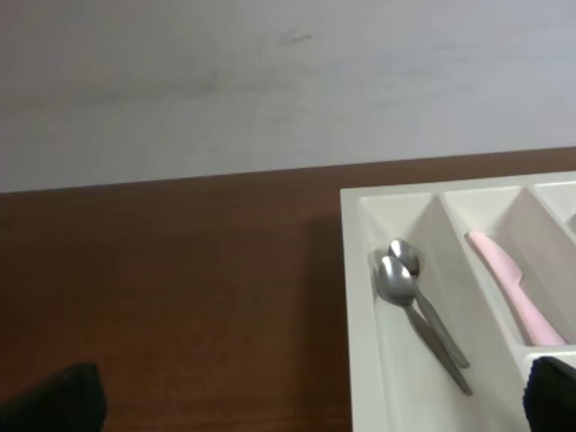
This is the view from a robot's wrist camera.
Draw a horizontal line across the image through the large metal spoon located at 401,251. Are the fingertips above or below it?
below
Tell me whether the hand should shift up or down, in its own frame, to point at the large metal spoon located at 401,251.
down
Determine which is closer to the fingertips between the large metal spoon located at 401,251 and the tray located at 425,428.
the tray
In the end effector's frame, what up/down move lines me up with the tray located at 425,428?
down: 15.4 cm
